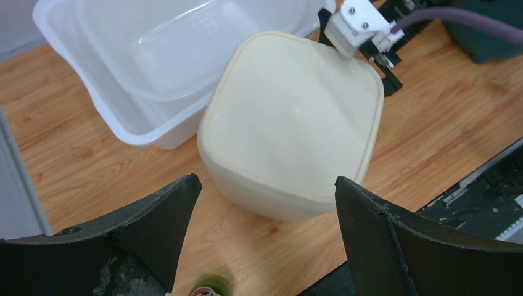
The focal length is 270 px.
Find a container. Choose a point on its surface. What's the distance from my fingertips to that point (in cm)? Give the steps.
Where the fingertips would meet: pixel (263, 181), depth ≈ 14.9 cm
Container: pixel (287, 132), depth ≈ 26.5 cm
Ahead = object depth − fingertip depth = 26.5 − 14.9 = 11.6 cm
Right of the fingertips ≈ 2.3 cm
Down from the fingertips ≈ -3.5 cm
Distance = √(ahead² + right² + down²) = √(11.6² + 2.3² + (-3.5)²) = 12.3 cm
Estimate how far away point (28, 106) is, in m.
0.532
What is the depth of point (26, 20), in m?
0.546
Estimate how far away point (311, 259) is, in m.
0.483
